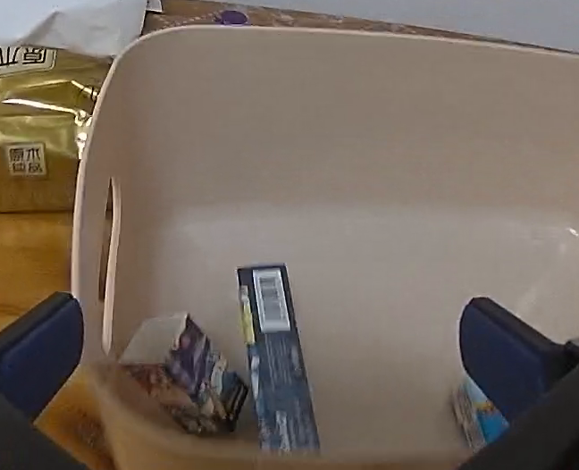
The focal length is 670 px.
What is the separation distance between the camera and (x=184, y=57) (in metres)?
0.295

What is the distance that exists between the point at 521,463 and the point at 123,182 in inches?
9.61

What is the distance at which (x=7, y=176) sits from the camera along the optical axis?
332 millimetres

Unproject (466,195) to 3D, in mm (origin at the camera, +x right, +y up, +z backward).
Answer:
(104, 22, -382)

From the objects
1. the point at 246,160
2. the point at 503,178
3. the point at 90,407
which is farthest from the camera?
the point at 503,178

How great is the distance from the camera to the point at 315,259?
36.4cm

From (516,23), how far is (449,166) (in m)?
0.292

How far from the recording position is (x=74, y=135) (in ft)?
1.072

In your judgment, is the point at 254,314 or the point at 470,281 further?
the point at 470,281

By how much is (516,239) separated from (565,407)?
0.330m

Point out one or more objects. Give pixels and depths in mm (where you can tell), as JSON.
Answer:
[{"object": "long dark blue box", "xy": [277, 356], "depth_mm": 272}, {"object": "small colourful pack", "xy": [478, 410]}, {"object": "beige plastic basket", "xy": [362, 71], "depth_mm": 317}, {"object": "small patterned box", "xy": [188, 371]}]

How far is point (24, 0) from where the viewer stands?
32.7cm

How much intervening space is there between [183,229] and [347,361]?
113mm

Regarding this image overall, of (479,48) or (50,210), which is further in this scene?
(50,210)

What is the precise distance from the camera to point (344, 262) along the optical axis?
0.366 m

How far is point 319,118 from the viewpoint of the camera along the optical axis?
333 mm

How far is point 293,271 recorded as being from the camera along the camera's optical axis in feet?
1.171

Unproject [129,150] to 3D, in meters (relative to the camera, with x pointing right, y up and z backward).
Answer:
(-0.072, 0.037, -0.292)
